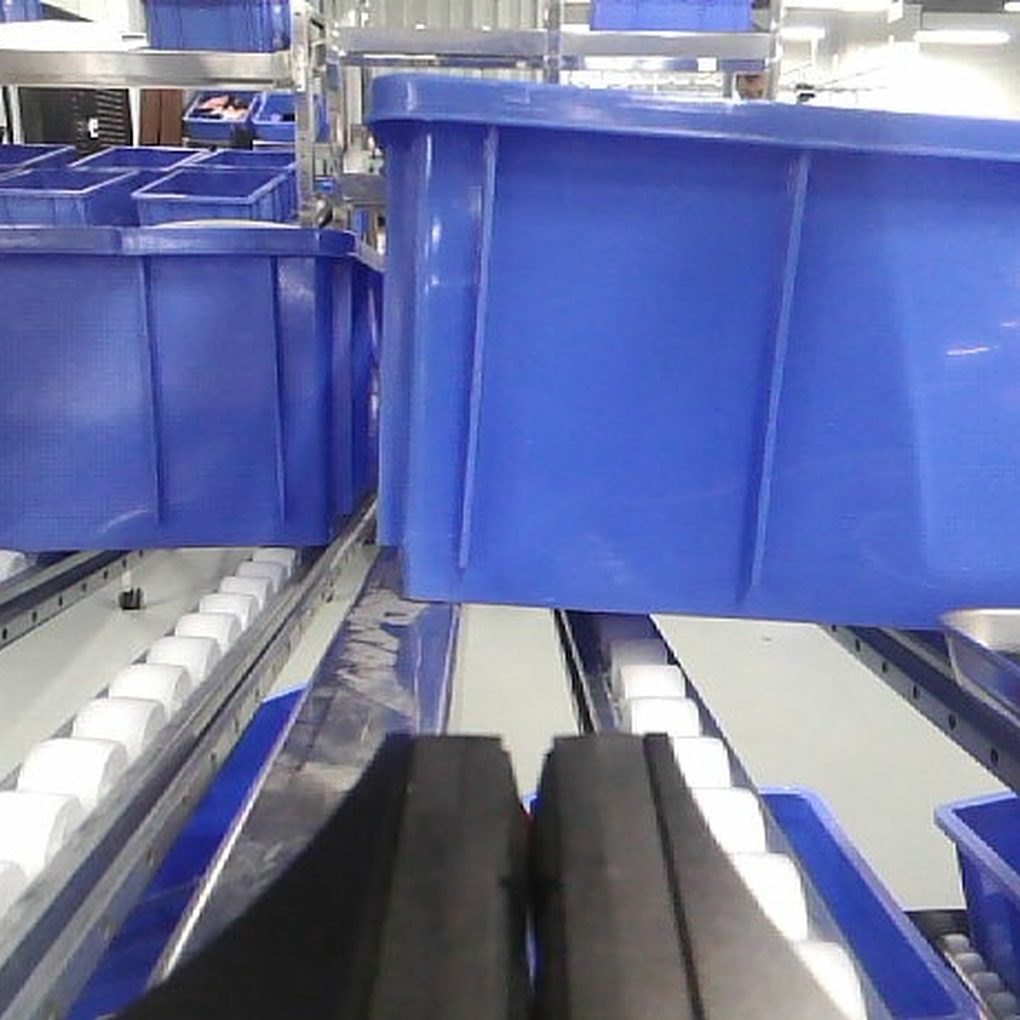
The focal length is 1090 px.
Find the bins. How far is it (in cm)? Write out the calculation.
Pixel: (803, 358)
Endpoints: (794, 619), (819, 109)
Size in pixels = sqrt((819 - 794)**2 + (619 - 109)**2) = 511 px
Real size ~ 17.1 cm
Depth = focal length * real size / size in pixels = 1090 * 17.1 / 511 = 36.5 cm
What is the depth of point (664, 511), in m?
0.378
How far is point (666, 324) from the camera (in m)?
0.362
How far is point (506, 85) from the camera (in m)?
0.332
